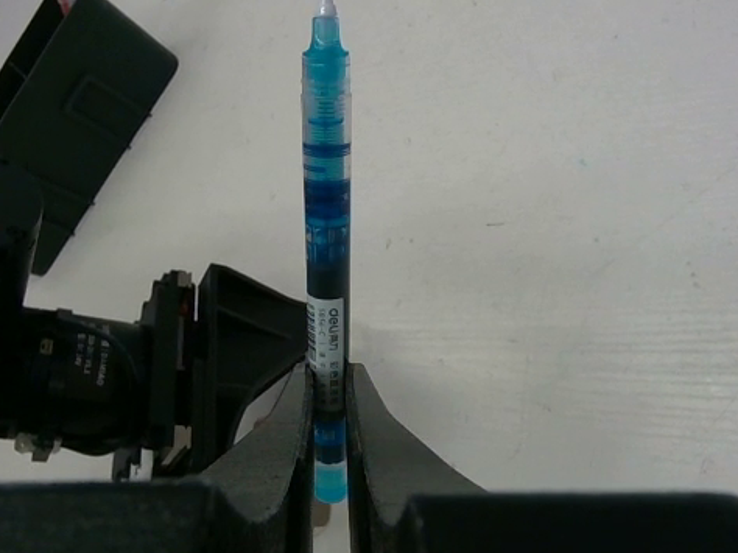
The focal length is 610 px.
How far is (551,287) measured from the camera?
301 mm

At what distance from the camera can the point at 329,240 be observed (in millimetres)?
129

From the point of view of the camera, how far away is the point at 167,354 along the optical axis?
0.254m

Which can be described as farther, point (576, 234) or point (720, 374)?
point (576, 234)

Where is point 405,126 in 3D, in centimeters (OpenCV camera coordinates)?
(2.2, -9.1, 37.6)

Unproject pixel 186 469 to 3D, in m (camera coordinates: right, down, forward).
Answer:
(-0.073, 0.077, 0.238)

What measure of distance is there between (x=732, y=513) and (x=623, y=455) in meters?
0.254

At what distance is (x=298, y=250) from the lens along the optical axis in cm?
39.0

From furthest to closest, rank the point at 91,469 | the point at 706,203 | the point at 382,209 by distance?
the point at 91,469 → the point at 382,209 → the point at 706,203

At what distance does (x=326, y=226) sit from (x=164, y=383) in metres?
0.152

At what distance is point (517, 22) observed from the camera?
0.357m

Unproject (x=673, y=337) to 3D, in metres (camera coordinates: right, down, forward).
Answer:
(0.131, 0.026, 0.268)

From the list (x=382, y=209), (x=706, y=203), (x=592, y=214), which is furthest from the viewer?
(x=382, y=209)

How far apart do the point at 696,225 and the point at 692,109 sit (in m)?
0.058

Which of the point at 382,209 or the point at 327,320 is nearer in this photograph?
the point at 327,320

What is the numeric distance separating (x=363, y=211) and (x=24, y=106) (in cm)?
27.9

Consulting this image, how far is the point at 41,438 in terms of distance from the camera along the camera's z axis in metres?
0.238

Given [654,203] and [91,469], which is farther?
[91,469]

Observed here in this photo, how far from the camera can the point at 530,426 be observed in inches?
11.27

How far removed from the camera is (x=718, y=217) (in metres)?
0.273

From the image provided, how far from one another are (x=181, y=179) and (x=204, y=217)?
4.9cm

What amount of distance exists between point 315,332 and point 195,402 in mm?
135

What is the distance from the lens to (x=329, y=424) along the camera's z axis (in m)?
0.140
